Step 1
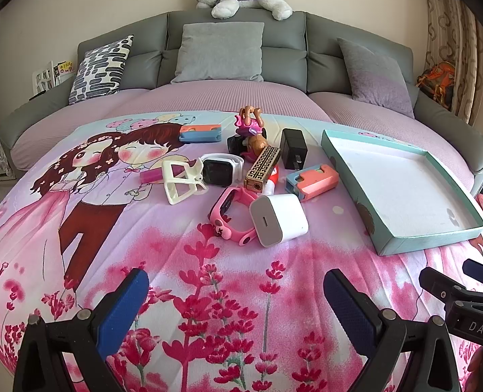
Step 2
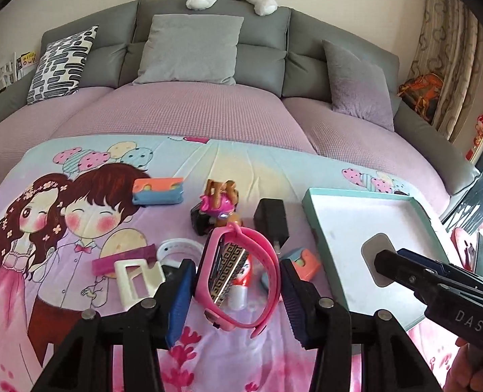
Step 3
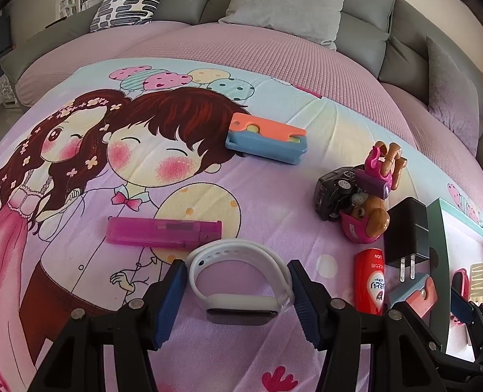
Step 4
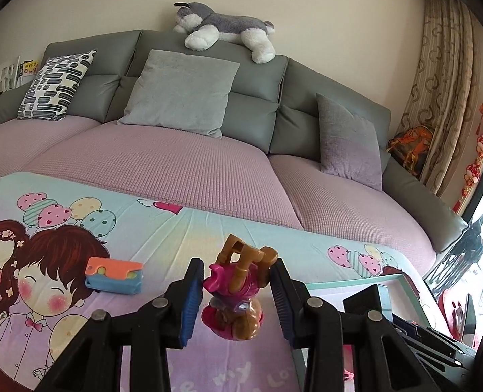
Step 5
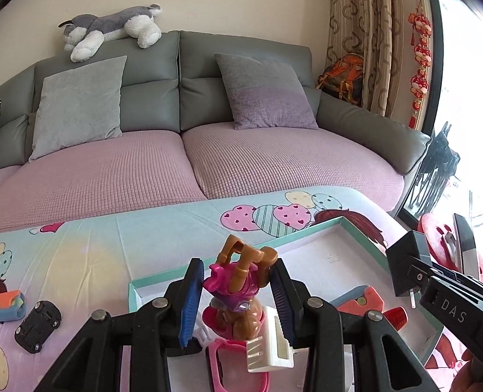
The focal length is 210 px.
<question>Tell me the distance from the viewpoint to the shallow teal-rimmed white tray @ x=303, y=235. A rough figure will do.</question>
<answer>~25 cm</answer>
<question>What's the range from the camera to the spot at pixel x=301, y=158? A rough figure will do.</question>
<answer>~53 cm</answer>
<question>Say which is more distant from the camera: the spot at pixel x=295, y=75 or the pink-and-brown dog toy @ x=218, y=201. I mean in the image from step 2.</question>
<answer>the spot at pixel x=295, y=75</answer>
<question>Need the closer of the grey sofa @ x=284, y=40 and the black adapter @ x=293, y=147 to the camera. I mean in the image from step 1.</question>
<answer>the black adapter</answer>
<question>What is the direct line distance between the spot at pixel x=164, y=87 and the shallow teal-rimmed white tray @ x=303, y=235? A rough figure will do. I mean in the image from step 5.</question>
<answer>~83 cm</answer>
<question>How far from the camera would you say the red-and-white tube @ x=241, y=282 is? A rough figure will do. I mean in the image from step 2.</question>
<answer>~19 cm</answer>
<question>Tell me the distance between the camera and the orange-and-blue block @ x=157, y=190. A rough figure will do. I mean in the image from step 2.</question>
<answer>~25 cm</answer>
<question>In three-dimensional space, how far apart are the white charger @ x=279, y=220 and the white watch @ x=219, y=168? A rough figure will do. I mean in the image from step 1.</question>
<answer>~11 cm</answer>
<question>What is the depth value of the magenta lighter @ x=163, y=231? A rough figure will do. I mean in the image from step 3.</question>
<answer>~12 cm</answer>
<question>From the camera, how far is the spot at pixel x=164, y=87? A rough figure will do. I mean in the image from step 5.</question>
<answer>~76 cm</answer>
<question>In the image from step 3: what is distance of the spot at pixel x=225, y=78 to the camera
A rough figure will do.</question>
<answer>~25 cm</answer>
